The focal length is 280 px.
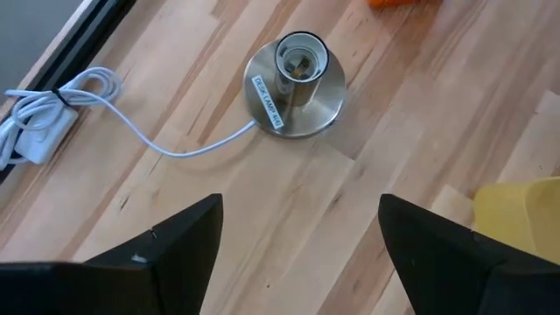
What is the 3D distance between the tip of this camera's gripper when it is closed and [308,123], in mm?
167

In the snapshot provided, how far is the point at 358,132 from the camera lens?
28.5 centimetres

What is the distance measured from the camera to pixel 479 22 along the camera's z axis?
0.300 m

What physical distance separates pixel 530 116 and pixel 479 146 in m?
0.066

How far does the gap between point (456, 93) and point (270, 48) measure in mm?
197

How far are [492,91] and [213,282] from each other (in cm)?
34.2

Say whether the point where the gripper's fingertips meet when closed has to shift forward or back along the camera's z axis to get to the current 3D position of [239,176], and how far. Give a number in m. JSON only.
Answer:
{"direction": "forward", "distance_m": 0.168}

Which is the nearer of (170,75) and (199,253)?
(199,253)

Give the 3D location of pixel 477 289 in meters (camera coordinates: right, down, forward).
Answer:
(0.042, 0.028, 0.061)

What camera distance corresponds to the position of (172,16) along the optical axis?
288 mm

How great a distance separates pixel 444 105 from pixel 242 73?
209 millimetres

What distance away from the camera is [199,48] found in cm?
28.6

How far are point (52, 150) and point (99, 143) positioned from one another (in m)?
0.039

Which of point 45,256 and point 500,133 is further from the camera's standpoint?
point 500,133

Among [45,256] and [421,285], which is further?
[45,256]

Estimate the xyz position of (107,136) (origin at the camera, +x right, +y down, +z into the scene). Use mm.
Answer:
(-171, -23, 275)

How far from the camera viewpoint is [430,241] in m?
0.076

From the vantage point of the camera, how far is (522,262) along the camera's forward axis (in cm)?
5.8

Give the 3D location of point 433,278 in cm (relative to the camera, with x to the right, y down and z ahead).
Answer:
(4.1, 3.2, 7.5)

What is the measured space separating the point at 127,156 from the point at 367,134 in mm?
238

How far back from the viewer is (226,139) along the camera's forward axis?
266 millimetres

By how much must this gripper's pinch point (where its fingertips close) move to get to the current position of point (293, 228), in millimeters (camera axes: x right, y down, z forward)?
(1, 47, 165)

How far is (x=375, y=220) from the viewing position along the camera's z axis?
27.8 cm

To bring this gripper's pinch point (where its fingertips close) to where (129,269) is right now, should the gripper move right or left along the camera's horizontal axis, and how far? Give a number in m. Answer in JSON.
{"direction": "left", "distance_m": 0.039}

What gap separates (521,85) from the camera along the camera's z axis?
0.968 ft

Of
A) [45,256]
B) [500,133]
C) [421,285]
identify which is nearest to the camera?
[421,285]

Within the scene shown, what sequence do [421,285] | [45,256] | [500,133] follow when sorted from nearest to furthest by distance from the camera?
[421,285] < [45,256] < [500,133]
